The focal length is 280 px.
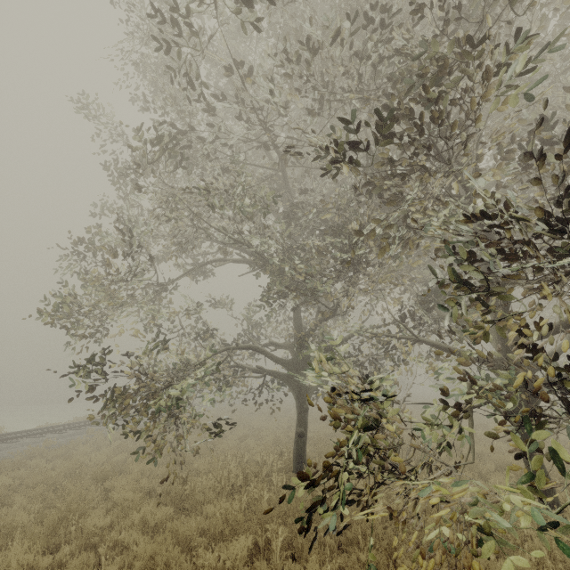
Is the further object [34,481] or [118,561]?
[34,481]

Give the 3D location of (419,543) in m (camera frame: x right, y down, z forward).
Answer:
(1.17, 2.23, 2.46)

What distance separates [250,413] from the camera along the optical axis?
2431cm

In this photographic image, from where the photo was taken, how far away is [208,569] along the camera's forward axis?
4.55m

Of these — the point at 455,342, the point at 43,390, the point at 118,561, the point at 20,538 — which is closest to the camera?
the point at 118,561

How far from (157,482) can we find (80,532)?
329 cm

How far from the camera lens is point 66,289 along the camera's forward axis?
7711 mm

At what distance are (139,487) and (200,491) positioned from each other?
1577 millimetres

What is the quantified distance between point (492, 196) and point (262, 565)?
607 cm

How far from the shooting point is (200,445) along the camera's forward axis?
12102mm

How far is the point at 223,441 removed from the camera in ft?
44.8

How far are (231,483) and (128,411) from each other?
138 inches

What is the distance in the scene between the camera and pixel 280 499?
8.09 ft

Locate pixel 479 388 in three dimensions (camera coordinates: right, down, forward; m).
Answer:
(3.23, 1.72, 4.73)

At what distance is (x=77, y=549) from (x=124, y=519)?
0.87 metres

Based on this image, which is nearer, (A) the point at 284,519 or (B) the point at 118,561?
(B) the point at 118,561

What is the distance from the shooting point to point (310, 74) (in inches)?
193

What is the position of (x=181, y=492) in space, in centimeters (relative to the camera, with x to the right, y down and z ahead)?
(-265, 529, 728)

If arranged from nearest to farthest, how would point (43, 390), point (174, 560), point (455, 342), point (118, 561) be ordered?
point (174, 560) < point (118, 561) < point (455, 342) < point (43, 390)

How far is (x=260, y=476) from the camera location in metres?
8.00

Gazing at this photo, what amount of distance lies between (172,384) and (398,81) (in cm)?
752

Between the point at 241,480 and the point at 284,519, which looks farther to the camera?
the point at 241,480

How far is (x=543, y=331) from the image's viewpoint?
259 centimetres
